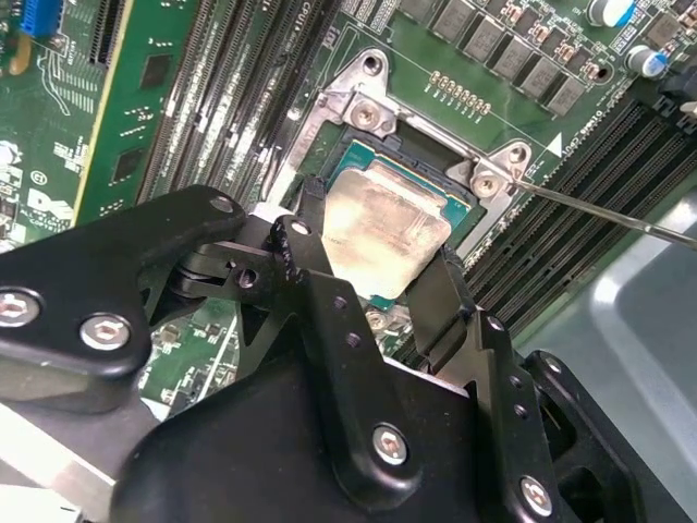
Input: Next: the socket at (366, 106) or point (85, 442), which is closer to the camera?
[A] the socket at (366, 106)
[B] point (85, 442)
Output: B
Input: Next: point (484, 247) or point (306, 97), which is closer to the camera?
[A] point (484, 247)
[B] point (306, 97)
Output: B
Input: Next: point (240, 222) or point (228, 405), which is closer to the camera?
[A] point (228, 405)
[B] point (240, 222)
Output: A
